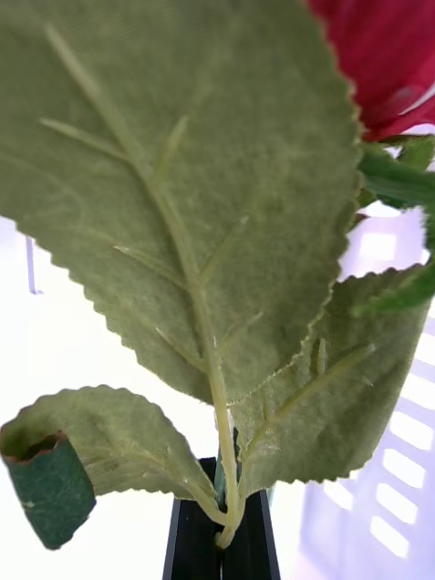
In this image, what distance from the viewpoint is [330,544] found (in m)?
0.254

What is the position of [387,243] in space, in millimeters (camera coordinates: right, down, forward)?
(94, -26, 200)

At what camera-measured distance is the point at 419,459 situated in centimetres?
20.2

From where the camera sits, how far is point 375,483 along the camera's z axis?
0.226 metres

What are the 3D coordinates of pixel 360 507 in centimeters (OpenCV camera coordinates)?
(9.5, 14.4, 23.6)

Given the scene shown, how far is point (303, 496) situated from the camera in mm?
263

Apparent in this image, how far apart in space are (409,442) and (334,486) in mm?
74

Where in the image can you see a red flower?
(387, 61)

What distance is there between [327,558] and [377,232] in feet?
0.758

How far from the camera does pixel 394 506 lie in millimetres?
216

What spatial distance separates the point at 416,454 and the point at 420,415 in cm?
2.4

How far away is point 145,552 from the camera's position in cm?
21.9

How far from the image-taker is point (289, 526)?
0.265 m

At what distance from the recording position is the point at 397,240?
7.73 inches
